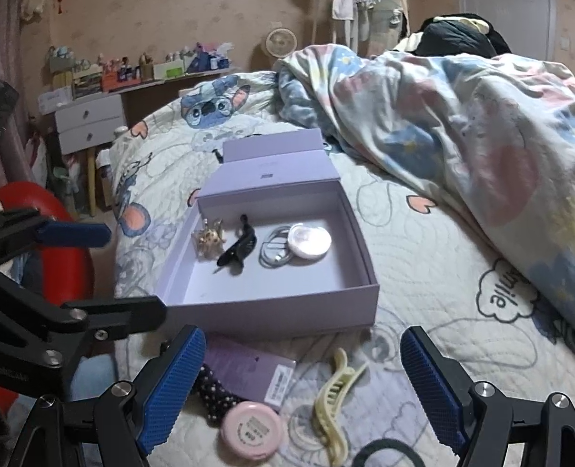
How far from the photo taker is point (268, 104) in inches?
36.25

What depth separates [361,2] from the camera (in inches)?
56.84

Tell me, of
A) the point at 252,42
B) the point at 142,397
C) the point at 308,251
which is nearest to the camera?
the point at 142,397

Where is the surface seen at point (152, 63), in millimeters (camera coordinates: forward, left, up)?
(1481, 861, 1077)

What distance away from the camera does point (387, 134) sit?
0.564 m

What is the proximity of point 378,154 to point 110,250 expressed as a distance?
1258 mm

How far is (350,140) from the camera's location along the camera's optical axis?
64.9 centimetres

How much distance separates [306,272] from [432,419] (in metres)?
0.281

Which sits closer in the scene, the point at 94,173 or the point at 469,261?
the point at 469,261

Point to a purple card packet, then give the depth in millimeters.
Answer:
(247, 372), 243 millimeters

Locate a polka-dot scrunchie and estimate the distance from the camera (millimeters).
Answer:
(214,394), 217 millimeters

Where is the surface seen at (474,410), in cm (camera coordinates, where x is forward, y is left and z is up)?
(5.9, -5.3, -5.0)

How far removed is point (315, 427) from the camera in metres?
0.211

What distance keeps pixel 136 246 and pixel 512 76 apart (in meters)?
0.702

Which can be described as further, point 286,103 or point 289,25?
point 289,25

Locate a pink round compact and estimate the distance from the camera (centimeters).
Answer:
(252, 431), 19.1 centimeters

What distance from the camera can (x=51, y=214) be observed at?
69.4cm

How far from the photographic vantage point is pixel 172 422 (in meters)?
0.075

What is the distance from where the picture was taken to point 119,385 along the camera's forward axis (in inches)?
2.76

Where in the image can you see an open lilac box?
(357,299)

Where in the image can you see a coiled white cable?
(274,249)

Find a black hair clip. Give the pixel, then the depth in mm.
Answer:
[238, 249], 373 mm

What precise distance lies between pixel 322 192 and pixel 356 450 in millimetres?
343
